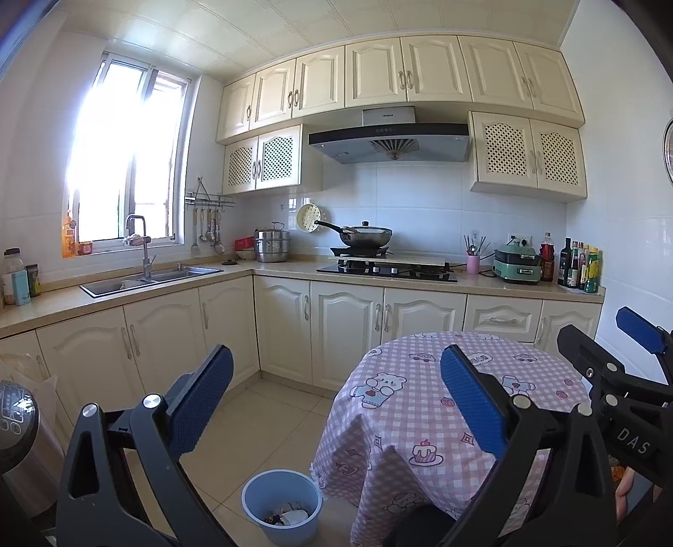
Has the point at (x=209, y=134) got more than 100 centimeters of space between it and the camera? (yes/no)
Yes.
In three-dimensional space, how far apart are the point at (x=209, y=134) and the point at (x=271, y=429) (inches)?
Around 83.0 inches.
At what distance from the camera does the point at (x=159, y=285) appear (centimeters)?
Around 97.8 centimeters.
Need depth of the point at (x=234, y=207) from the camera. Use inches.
Around 80.8 inches.
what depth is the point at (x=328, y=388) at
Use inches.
Around 57.9 inches.
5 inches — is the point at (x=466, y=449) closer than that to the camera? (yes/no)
No.
